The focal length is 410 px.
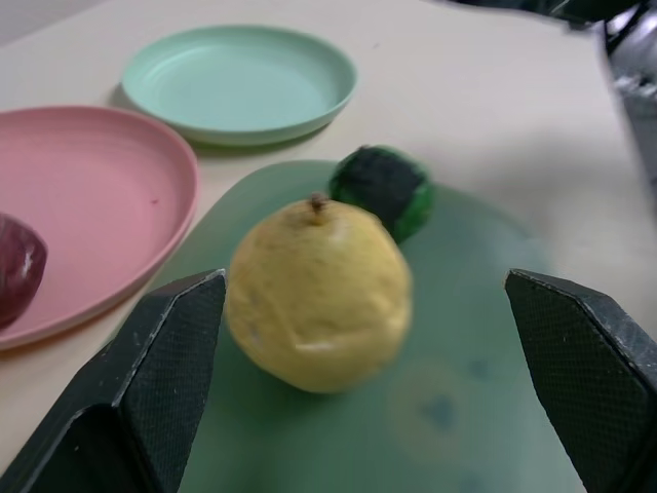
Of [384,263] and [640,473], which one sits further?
[384,263]

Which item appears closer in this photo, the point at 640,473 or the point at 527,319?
the point at 640,473

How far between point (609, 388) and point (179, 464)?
0.239 ft

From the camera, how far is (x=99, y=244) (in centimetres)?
22.3

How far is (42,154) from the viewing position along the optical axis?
269mm

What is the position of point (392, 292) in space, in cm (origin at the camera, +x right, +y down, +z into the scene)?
(2.1, 1.4, 13.3)

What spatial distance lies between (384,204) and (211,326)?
5.08 inches

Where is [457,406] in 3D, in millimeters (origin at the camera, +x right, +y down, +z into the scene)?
(56, 68, 174)

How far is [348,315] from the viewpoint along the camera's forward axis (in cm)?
12.4

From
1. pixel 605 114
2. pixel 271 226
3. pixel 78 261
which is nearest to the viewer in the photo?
pixel 271 226

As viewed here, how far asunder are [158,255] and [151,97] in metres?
0.19

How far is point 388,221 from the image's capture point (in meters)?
0.20

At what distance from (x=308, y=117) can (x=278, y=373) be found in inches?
9.46

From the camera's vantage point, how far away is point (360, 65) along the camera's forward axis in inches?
16.40

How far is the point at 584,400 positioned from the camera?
7.1cm

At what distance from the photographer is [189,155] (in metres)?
0.25

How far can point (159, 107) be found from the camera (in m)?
0.32

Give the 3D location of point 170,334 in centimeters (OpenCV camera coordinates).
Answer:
(-2.7, 1.5, 6.9)

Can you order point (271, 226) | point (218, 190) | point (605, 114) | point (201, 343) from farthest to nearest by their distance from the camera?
point (605, 114) → point (218, 190) → point (271, 226) → point (201, 343)

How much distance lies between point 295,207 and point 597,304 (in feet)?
0.28

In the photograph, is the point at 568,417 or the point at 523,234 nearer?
the point at 568,417

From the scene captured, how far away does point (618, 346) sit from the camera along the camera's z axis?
0.206 feet

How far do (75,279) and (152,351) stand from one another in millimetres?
174
